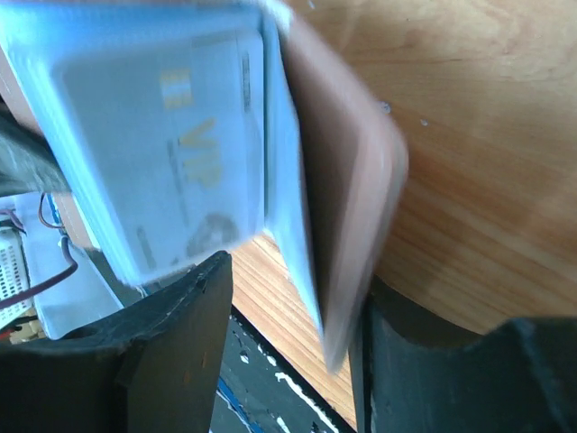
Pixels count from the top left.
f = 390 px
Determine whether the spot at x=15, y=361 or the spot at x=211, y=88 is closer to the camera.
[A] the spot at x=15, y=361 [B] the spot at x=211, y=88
[A] the spot at x=15, y=361
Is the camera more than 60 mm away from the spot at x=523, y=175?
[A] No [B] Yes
[B] Yes
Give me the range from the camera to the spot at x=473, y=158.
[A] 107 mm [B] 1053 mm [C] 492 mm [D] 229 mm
[A] 107 mm
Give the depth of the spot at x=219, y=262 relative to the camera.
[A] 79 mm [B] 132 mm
[B] 132 mm
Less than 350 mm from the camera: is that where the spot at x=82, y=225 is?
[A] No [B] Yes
[B] Yes
